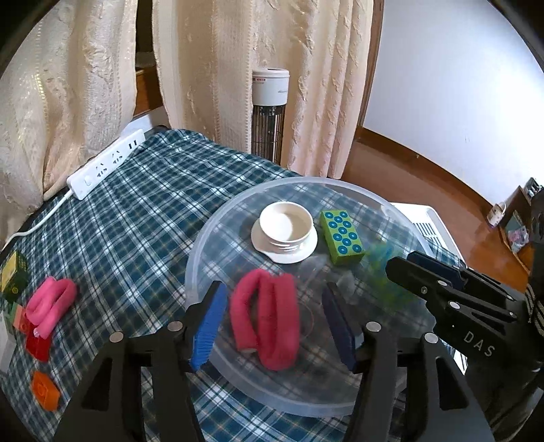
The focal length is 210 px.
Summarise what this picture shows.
A black gripper reaches into a clear plastic bowl holding a white cup on a saucer, a pink-red curved object and green items, on a dark checked cloth with other small objects to the left.
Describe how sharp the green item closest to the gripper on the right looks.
It looks blurry and smeared, unlike the sharper objects around it.
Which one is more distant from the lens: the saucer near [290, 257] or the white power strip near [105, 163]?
the white power strip
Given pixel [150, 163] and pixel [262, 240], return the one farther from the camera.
pixel [150, 163]
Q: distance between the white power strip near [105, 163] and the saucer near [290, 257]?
about 36 cm
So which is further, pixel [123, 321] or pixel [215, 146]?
pixel [215, 146]
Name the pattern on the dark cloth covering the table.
A light grid of checks
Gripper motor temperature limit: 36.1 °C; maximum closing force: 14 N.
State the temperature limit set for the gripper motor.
36.1 °C
